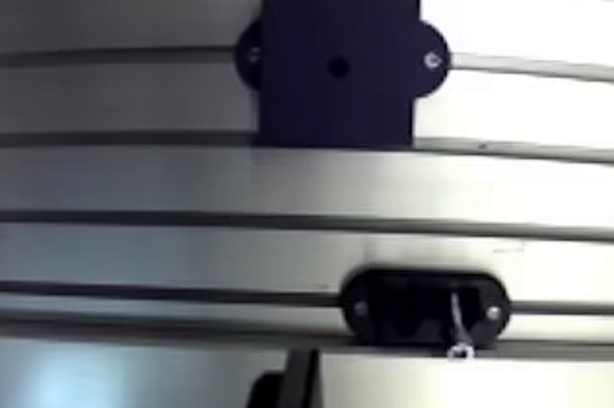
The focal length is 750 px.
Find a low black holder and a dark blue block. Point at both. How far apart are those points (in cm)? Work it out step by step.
Low black holder: at (420, 307), depth ≈ 45.0 cm
Dark blue block: at (339, 67), depth ≈ 34.4 cm
Offset across the image ≈ 12.6 cm
Depth offset = 45.0 − 34.4 = 10.6 cm
Total distance = √(offset across the image² + depth offset²) = √(12.6² + 10.6²) = 16.5 cm
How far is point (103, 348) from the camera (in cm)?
46.0
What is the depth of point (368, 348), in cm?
46.8
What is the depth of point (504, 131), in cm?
42.3
